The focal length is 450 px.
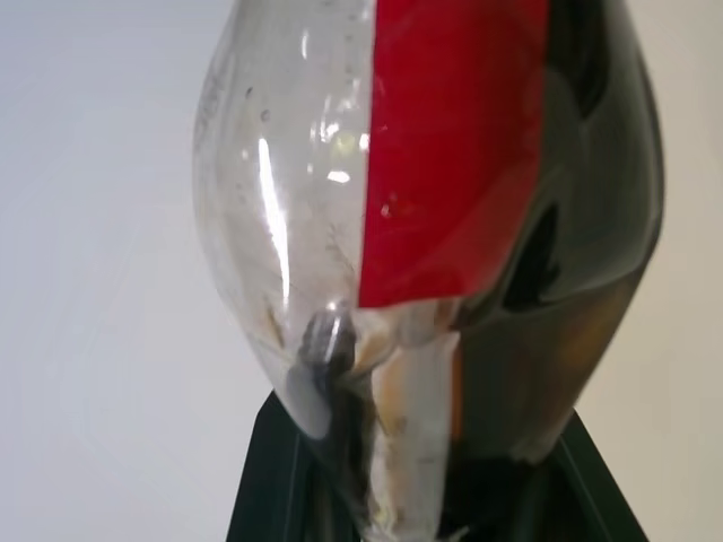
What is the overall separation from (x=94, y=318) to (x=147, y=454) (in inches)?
4.07

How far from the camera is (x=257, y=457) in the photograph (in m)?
0.065

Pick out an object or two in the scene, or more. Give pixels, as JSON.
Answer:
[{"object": "red label", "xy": [452, 147]}]

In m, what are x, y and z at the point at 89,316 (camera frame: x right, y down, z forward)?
(-0.194, 0.031, 0.315)

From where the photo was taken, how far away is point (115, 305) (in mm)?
314

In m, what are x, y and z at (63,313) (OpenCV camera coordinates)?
(-0.213, 0.029, 0.315)

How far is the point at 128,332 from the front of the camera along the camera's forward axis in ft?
1.026

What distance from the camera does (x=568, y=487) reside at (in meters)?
0.065

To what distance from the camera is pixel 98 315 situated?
1.031 feet

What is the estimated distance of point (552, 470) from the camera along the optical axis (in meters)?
0.067

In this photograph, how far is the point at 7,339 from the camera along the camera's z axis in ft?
1.035

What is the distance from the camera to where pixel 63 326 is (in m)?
0.315
